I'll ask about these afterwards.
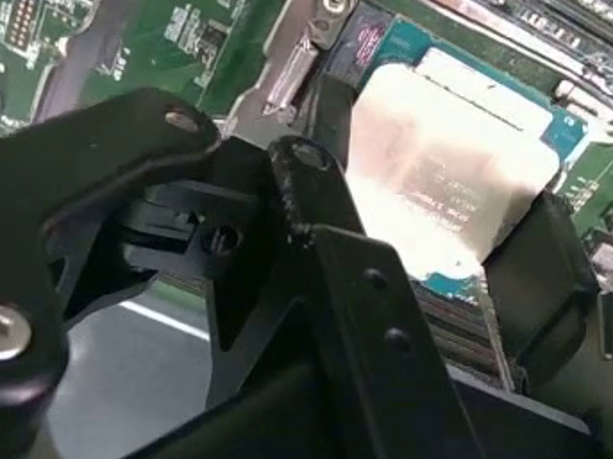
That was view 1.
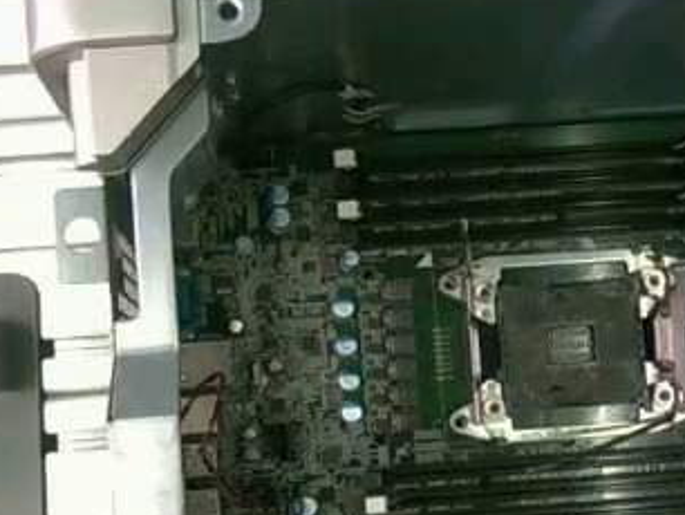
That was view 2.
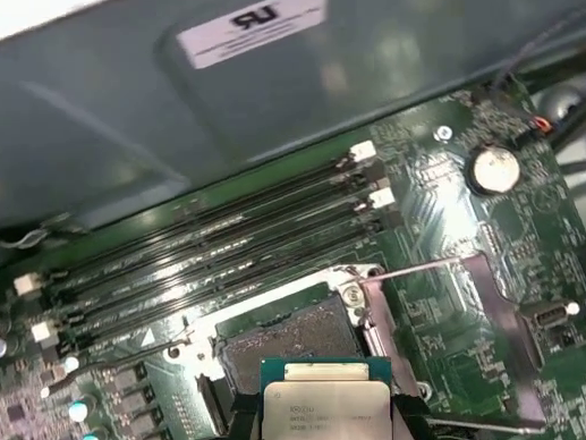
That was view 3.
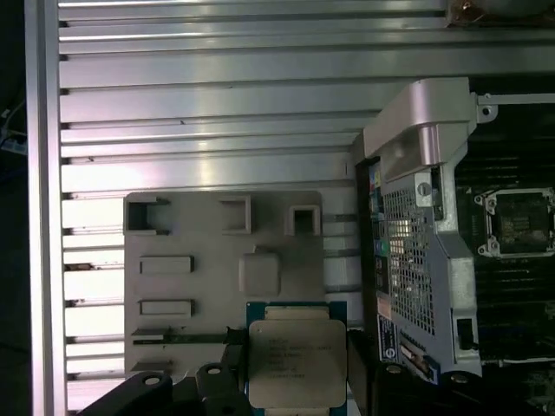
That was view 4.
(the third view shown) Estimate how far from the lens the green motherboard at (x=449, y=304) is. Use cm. 19.6
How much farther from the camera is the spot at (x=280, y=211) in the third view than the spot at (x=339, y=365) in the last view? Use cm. 4.7
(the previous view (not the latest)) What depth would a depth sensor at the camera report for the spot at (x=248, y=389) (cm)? 18.9
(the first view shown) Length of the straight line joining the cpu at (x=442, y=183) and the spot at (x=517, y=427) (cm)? 6.8
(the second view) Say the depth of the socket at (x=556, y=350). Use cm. 36.4
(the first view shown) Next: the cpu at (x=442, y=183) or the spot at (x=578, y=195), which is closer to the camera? cpu at (x=442, y=183)
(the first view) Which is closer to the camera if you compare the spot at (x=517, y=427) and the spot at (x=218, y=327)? spot at (x=517, y=427)
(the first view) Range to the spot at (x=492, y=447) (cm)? 8.1
